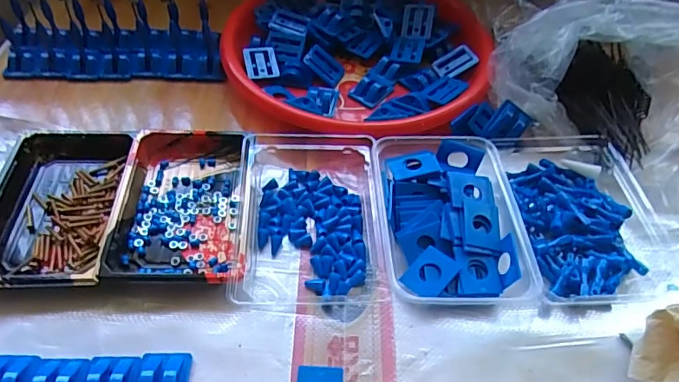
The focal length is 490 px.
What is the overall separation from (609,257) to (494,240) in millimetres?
93

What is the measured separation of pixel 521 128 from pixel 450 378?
0.870ft

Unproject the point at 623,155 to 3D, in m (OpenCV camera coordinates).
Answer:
(0.266, -0.033, 0.466)

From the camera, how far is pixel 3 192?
41.5 cm

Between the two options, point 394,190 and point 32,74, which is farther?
point 32,74

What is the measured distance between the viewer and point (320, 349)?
36.0 cm

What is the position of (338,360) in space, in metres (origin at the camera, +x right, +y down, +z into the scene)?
(-0.001, 0.122, 0.355)

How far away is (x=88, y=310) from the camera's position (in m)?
0.37

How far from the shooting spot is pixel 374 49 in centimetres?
58.6

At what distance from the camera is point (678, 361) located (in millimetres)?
346

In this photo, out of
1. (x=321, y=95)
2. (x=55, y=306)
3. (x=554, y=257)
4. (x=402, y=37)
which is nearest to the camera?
(x=55, y=306)

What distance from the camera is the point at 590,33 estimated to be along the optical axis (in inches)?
19.07

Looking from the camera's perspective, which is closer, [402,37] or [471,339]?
[471,339]

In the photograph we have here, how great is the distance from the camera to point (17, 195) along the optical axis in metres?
0.44

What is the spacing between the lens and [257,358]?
1.158ft

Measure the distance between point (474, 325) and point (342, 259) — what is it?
4.48 inches

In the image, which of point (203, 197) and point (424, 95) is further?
point (424, 95)

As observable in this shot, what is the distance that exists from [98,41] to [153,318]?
1.241 ft

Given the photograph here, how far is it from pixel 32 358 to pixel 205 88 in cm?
32.2

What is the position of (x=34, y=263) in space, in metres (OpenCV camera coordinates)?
(-0.245, 0.058, 0.394)

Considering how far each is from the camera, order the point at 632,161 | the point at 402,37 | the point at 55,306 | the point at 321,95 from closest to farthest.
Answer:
the point at 55,306, the point at 632,161, the point at 321,95, the point at 402,37

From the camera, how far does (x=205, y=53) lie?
1.868 ft

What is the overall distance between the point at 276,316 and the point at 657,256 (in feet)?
1.06
